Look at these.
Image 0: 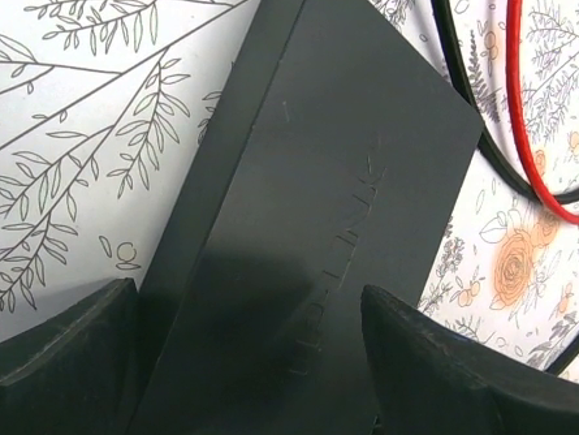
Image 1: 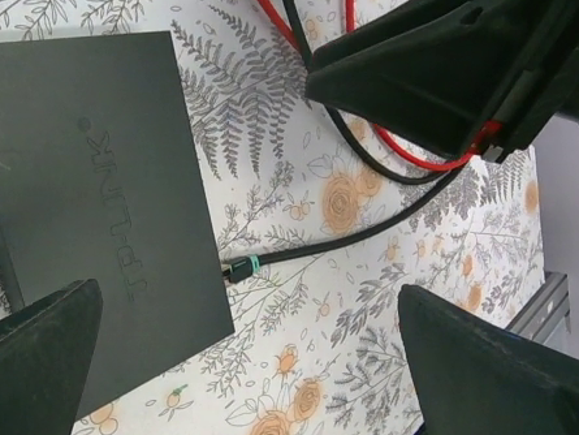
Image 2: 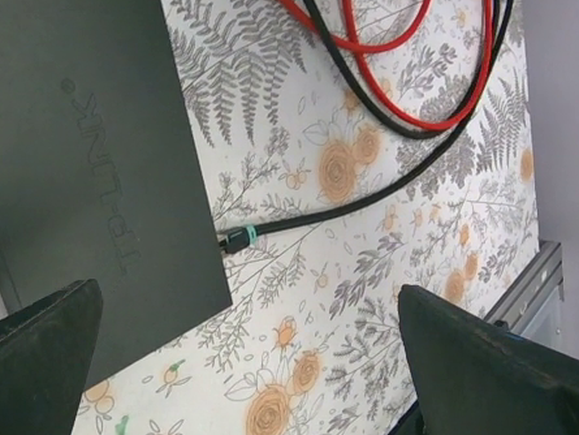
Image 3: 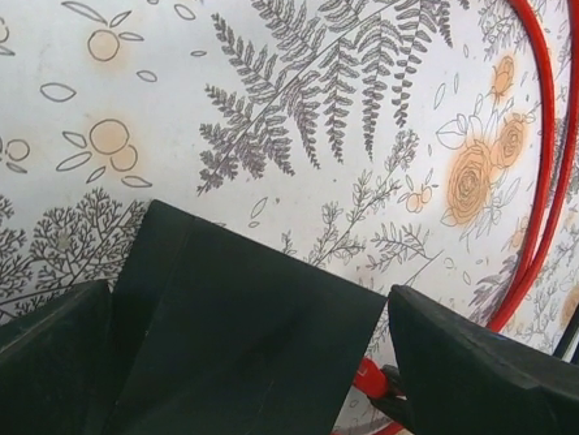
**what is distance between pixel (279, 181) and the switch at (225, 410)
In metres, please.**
about 0.080 m

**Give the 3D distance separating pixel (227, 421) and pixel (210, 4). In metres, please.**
about 0.128 m

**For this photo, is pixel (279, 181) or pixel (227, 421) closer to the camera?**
pixel (227, 421)

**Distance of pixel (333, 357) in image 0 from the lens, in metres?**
about 0.172 m

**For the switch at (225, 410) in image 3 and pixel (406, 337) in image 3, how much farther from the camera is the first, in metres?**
about 0.024 m

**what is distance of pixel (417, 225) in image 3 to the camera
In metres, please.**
about 0.249 m

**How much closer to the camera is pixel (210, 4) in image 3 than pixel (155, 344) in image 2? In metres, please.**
0.081 m

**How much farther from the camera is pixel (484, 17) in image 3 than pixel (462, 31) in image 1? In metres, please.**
0.034 m

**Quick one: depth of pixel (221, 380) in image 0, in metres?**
about 0.144 m

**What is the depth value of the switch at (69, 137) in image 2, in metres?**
about 0.198 m

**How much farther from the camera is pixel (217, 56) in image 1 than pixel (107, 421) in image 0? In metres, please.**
0.176 m

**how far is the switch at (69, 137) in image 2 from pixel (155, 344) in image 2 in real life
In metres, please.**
about 0.100 m

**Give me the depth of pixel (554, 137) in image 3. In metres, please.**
about 0.328 m

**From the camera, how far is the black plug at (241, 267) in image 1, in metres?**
about 0.288 m

